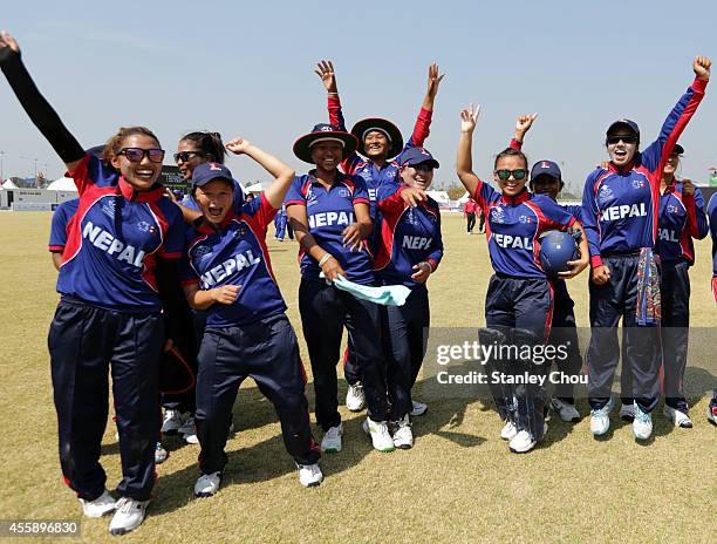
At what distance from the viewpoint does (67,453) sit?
3164mm

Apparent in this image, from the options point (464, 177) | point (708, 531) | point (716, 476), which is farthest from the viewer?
point (464, 177)

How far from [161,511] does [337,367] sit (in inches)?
125

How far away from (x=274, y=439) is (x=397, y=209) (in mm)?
2226

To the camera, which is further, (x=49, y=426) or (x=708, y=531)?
(x=49, y=426)

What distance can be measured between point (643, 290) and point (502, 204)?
1.35m

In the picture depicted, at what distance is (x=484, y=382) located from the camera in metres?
5.72

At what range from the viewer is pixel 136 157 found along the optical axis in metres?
3.14

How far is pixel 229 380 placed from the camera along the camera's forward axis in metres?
3.52

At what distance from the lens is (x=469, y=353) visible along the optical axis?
6.66m

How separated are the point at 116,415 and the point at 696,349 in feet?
22.4

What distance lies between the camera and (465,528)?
3096 mm

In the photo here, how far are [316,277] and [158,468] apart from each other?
6.23ft

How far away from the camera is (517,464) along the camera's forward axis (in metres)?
3.87

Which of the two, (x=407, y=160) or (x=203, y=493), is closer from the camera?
(x=203, y=493)

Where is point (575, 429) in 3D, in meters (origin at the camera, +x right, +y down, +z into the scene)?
(1.92, 1.39, 4.55)

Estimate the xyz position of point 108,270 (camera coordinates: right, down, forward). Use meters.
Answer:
(-1.51, -0.01, 3.11)

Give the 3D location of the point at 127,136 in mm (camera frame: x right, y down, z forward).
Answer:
(-1433, -838, 3197)

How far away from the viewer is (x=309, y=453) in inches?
144

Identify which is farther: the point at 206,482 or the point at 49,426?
the point at 49,426

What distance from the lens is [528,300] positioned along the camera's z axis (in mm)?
4250

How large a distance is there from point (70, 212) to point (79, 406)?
5.00ft

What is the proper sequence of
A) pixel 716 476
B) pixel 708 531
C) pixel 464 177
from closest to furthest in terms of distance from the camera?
1. pixel 708 531
2. pixel 716 476
3. pixel 464 177
